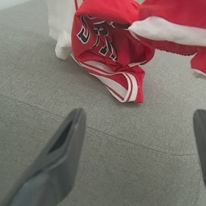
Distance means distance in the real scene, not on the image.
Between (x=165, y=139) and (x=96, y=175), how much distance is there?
11.8cm

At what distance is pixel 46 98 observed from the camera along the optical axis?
422 mm

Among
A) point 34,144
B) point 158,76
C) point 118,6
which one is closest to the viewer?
point 118,6

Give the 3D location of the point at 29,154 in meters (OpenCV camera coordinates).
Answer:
(-0.109, 0.079, 0.420)

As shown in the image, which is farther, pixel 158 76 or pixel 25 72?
pixel 158 76

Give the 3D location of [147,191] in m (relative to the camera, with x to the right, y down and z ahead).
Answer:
(0.068, 0.134, 0.390)

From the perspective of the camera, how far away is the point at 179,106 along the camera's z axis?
453 millimetres

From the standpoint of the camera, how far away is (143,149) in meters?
0.390

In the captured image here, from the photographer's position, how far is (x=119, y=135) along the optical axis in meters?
0.397

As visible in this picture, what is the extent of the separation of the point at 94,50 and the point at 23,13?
0.290 m

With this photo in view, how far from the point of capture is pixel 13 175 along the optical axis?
1.463ft

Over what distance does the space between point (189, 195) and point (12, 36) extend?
42.3 cm

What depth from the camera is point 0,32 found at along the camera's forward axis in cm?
53.0

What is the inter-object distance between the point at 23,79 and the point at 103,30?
0.489 ft

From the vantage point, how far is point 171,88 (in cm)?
48.6

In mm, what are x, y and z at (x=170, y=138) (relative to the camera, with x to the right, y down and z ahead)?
(106, 56, 400)

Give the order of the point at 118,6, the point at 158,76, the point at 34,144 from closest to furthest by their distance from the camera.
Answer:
1. the point at 118,6
2. the point at 34,144
3. the point at 158,76

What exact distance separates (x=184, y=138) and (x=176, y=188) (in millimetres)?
78

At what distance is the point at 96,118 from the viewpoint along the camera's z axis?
40.8 cm

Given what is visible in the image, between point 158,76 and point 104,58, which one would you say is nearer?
point 104,58

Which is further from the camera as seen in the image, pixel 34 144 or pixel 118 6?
pixel 34 144

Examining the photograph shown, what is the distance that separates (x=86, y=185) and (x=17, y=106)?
0.525 ft

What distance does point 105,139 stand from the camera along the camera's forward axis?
396 mm
